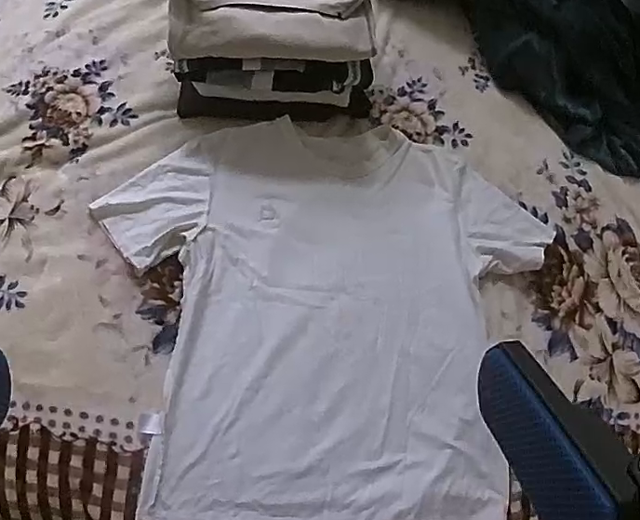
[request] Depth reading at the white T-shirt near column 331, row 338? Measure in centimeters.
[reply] Looks like 71.2 cm.
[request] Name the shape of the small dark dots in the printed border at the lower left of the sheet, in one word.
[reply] Round
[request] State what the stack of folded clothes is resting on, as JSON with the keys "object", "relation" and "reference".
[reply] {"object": "stack of folded clothes", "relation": "on", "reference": "floral sheet"}
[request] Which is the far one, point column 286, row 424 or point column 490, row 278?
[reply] The more distant is point column 490, row 278.
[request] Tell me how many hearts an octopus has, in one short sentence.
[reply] An octopus has three hearts.
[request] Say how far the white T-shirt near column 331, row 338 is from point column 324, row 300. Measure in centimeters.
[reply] roughly 5.2 cm
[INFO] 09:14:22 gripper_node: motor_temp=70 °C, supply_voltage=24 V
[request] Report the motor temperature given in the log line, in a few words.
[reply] 70 °C
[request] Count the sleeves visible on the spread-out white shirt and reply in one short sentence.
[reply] There are two sleeves visible.
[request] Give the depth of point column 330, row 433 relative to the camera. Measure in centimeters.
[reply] Looks like 65.6 cm.
